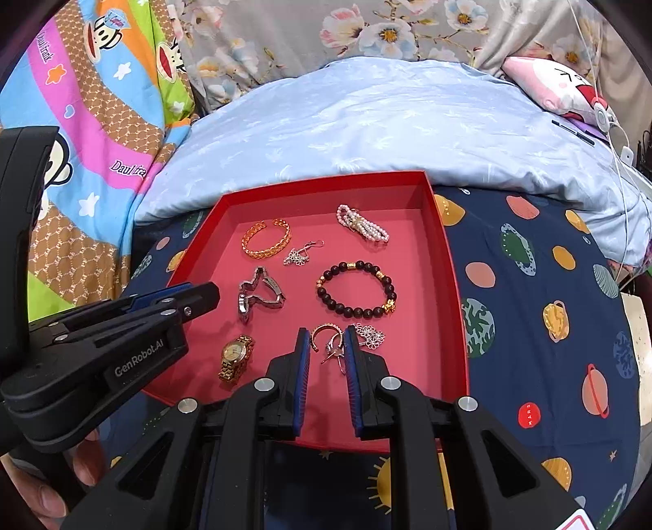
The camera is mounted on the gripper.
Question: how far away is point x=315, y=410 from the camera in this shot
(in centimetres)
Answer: Point x=315, y=410 sits about 16.0 cm away.

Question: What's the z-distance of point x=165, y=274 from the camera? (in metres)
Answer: Point x=165, y=274 sits about 0.297 m away.

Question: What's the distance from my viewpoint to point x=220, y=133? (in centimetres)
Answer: I'd say 52.8 cm.

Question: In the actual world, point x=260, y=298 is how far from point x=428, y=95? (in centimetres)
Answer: Estimated: 60.7 cm.

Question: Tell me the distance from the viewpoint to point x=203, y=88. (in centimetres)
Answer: Roughly 72.9 cm.

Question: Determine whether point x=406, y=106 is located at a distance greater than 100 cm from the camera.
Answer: no

